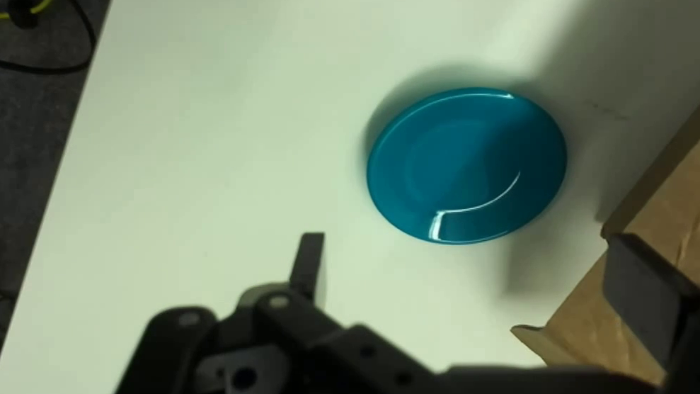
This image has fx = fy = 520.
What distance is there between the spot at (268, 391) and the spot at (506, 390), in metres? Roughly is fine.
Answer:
0.05
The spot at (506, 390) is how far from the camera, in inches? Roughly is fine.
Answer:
4
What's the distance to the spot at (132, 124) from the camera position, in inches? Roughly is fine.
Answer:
11
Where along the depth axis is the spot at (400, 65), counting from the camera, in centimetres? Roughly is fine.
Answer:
25
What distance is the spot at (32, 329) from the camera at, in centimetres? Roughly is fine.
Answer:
39
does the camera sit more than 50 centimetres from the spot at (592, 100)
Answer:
no
